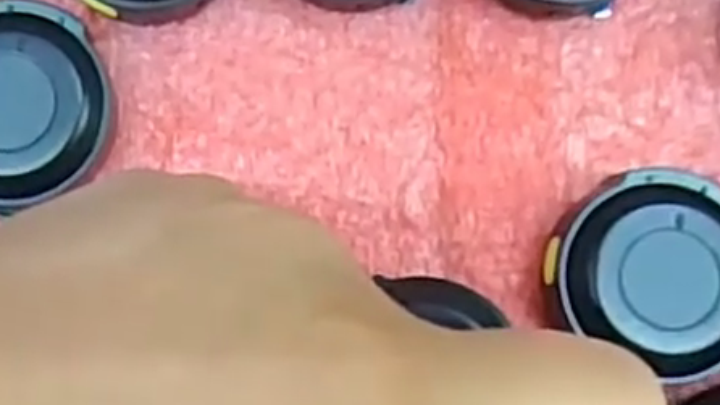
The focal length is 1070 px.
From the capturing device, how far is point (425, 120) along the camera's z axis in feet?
0.56

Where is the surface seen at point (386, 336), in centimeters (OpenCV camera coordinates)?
(0.2, 1.2, 10.0)

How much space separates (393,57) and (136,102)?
0.04 m

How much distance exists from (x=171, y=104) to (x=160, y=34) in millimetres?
11

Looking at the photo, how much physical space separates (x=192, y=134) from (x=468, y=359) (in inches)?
2.99

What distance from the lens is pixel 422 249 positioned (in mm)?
170

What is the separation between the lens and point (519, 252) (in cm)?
17.1

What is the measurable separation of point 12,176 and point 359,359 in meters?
0.07

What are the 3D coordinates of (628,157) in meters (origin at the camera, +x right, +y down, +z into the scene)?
(0.041, -0.007, 0.176)

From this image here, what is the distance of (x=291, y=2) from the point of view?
16.9 centimetres

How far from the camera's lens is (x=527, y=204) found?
0.564 feet

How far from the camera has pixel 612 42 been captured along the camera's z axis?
176mm

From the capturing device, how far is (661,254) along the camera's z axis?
16.1cm

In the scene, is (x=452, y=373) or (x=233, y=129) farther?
(x=233, y=129)

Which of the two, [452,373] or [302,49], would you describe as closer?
[452,373]

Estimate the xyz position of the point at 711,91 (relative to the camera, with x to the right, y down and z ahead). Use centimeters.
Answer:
(5.4, -1.8, 17.8)

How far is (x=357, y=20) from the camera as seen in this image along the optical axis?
0.17 metres

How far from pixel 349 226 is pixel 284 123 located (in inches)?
0.75

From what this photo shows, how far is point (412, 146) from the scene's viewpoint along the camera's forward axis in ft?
0.56

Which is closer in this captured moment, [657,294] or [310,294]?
[310,294]

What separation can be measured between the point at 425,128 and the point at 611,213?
3.0 centimetres
